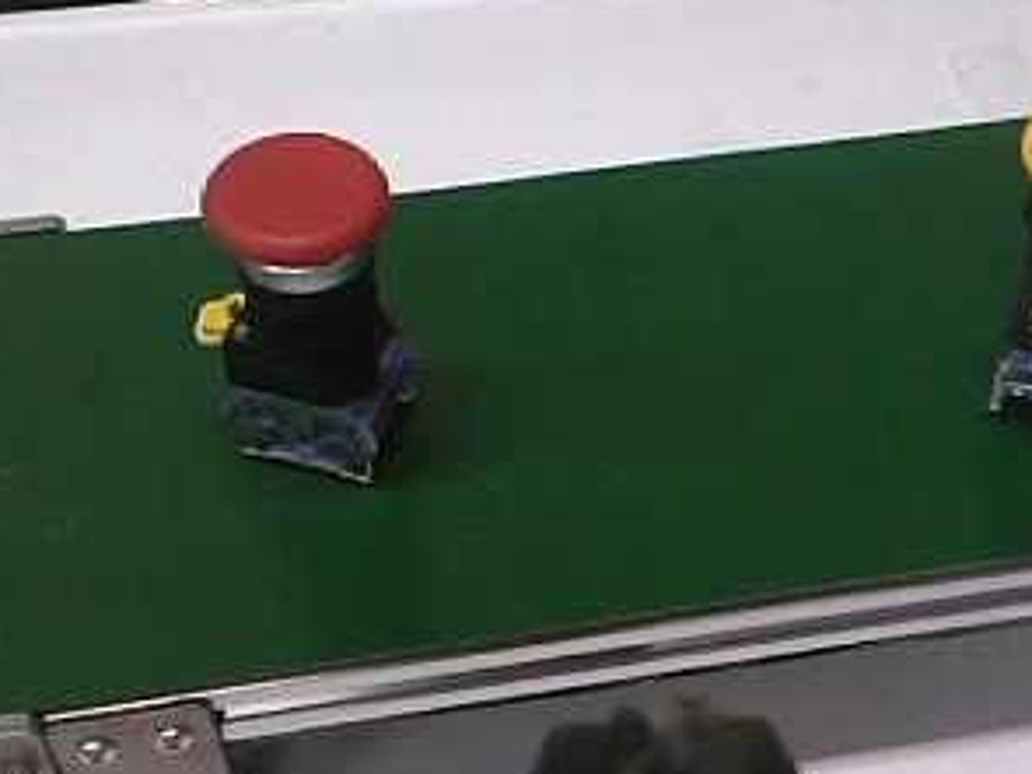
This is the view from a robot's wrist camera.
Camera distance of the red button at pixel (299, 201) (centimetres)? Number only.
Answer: 34.9
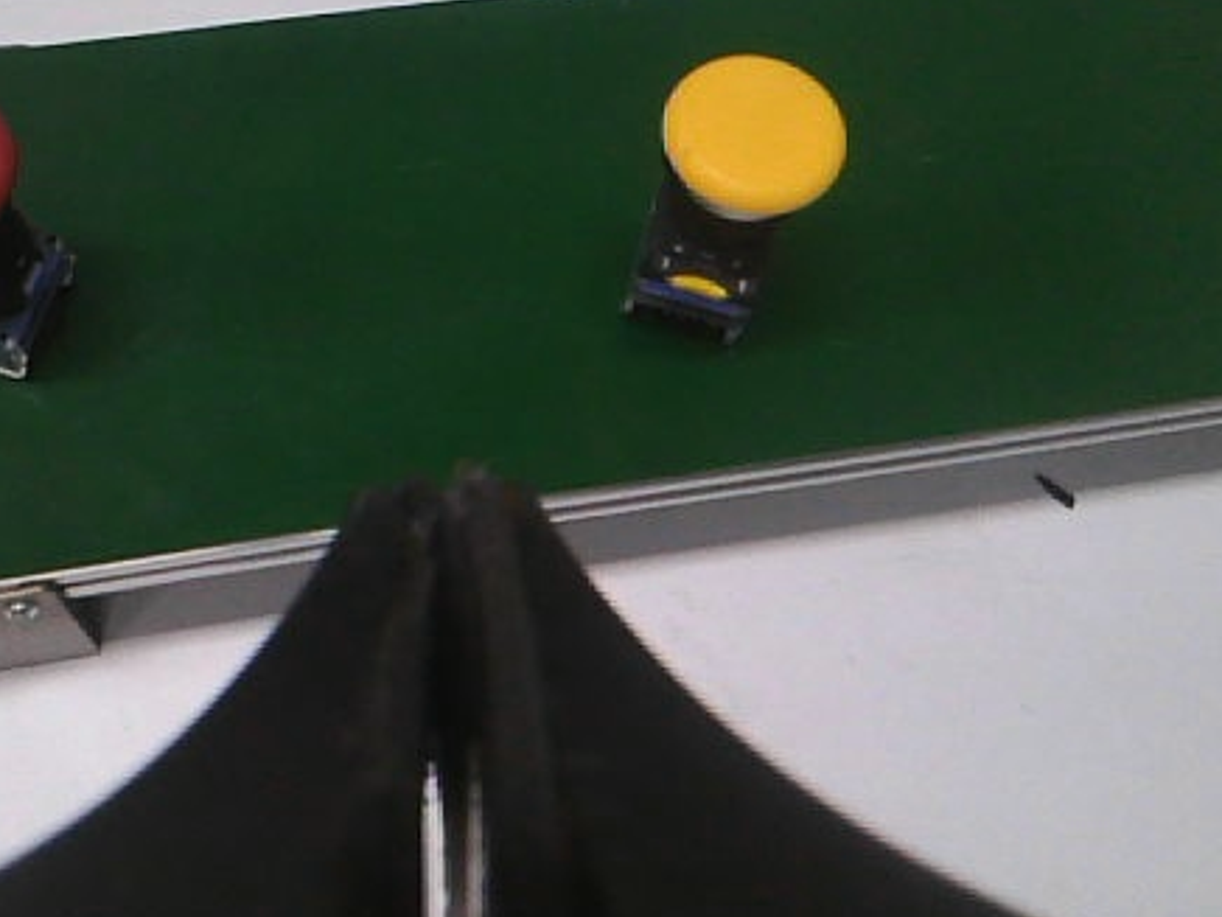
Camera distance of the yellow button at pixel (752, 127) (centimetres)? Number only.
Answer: 28.0
